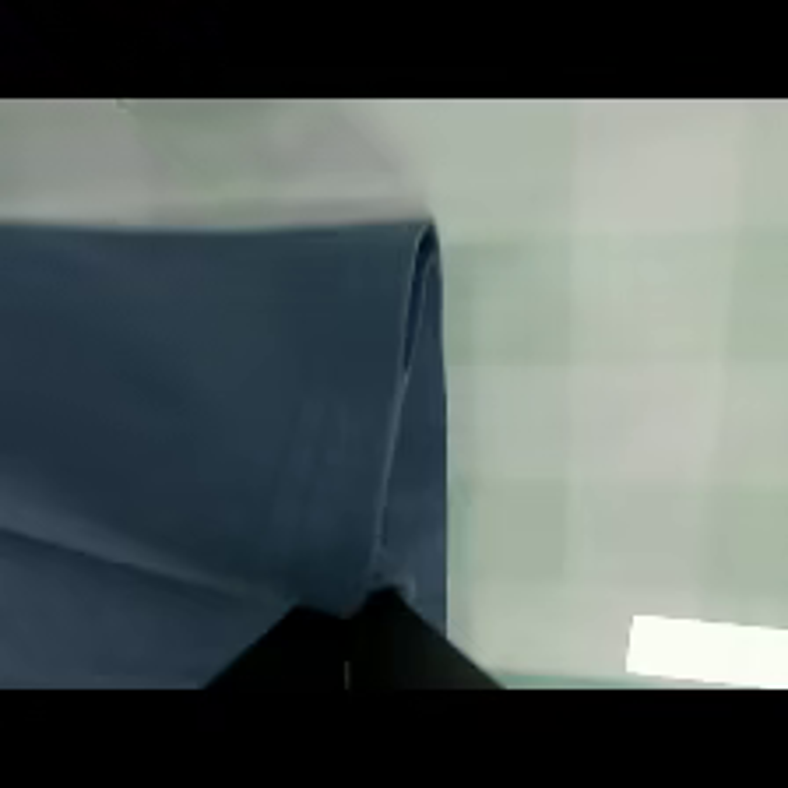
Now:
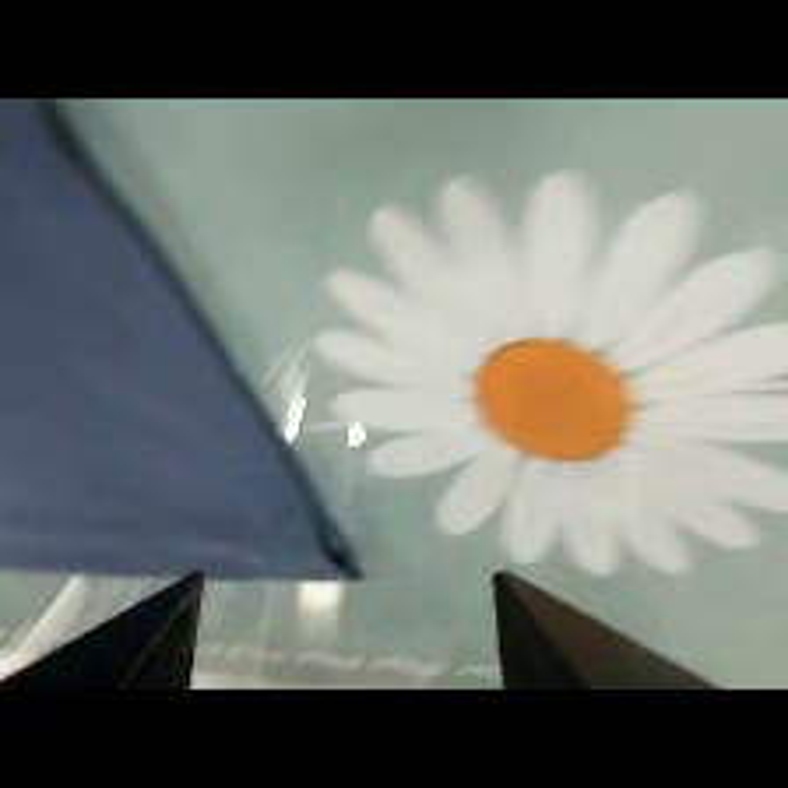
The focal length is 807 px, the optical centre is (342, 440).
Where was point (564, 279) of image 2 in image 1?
out of view
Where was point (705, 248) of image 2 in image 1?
out of view
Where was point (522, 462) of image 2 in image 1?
out of view
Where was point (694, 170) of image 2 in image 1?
out of view
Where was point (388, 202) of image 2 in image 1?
out of view
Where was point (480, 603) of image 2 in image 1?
out of view
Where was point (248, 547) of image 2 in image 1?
out of view
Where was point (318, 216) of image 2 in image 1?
out of view
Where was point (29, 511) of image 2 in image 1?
out of view
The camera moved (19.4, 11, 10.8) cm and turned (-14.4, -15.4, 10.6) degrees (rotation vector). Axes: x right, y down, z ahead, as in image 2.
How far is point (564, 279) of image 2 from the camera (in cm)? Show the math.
Same point in image 1: out of view, so can't triangulate
Depth ≈ 18.1 cm
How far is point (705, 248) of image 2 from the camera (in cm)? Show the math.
Same point in image 1: out of view, so can't triangulate
Depth ≈ 16.7 cm
